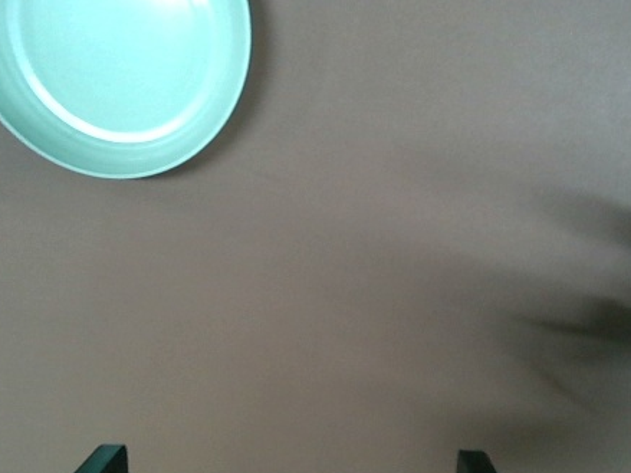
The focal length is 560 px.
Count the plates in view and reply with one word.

One

Has the spot at pixel column 161, row 352 got more than 100 centimetres of space between it and the camera?

no

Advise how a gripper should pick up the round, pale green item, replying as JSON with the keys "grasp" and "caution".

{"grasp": "pinch the rim from one side", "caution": "keep it level and grip gently so it doesn't slip"}

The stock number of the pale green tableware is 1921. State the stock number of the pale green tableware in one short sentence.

Its stock number is 1921.

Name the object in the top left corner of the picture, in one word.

Plate

